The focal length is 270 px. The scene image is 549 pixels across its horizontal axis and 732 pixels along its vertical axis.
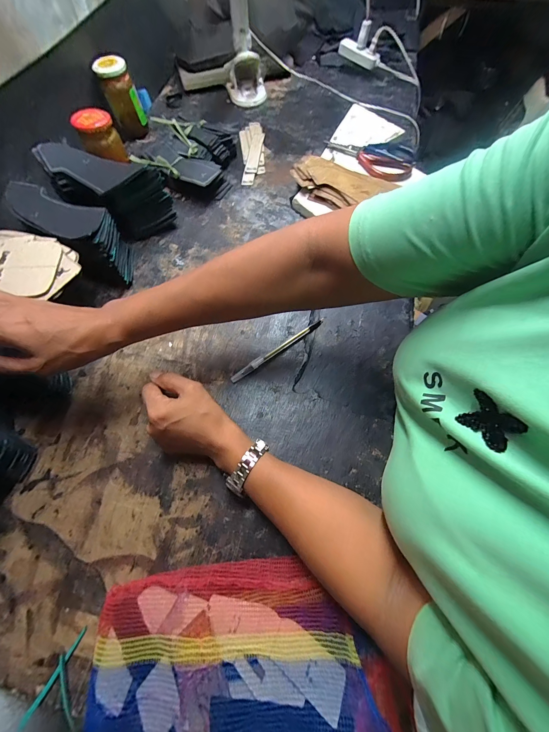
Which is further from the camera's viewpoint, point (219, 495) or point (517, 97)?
point (517, 97)

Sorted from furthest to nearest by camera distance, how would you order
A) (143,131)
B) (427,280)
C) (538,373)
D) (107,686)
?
(143,131)
(107,686)
(427,280)
(538,373)

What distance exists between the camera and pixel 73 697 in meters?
0.247

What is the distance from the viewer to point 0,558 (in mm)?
292

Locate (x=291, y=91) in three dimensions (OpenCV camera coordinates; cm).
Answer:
(4.0, -66.0, 64.9)

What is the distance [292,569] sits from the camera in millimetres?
276

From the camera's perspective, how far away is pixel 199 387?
29.6cm

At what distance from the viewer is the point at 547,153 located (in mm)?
136

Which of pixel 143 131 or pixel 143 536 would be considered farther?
pixel 143 131

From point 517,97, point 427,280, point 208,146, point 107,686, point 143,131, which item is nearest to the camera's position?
point 427,280

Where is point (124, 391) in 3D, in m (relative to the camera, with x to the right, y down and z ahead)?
(-0.204, 0.035, 0.368)

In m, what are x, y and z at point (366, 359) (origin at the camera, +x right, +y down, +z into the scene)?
(0.127, -0.009, 0.375)

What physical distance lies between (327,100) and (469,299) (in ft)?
2.332

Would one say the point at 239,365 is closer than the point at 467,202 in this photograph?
No

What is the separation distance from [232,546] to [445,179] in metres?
0.370

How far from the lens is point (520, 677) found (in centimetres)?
12.1

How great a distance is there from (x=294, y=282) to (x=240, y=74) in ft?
2.548

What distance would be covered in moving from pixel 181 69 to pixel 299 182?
0.500m

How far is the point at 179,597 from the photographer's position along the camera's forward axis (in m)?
0.266

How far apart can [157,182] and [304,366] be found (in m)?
0.368

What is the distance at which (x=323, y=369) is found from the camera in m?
0.371

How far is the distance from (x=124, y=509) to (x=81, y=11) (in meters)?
0.836

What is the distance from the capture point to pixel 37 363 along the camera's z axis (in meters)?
0.249
